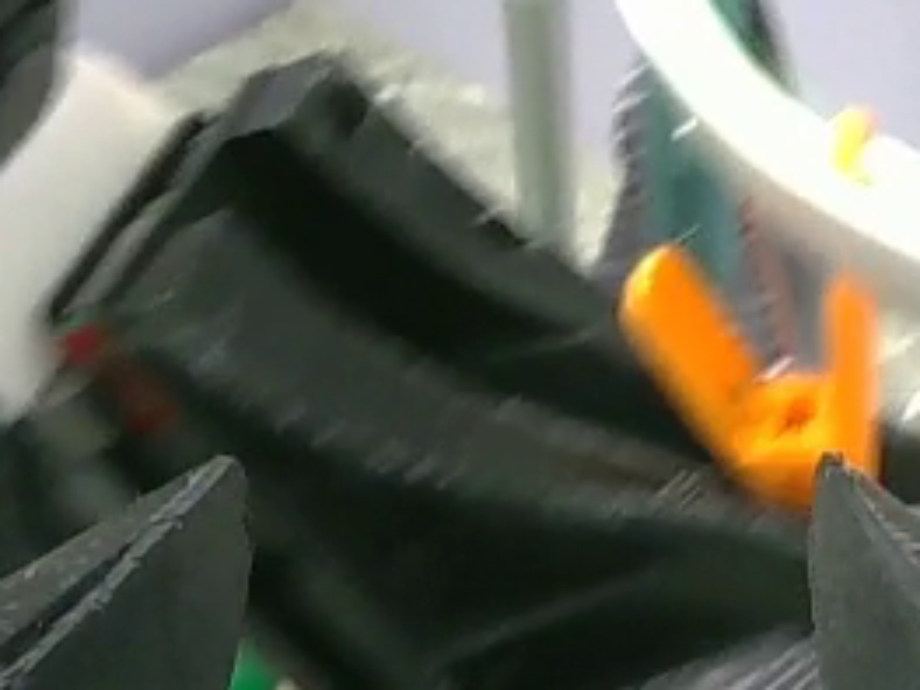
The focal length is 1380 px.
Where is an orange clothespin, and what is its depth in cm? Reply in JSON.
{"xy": [771, 425], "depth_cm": 20.7}
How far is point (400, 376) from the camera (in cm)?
19.8
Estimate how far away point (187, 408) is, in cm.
18.8
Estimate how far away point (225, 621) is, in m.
0.14
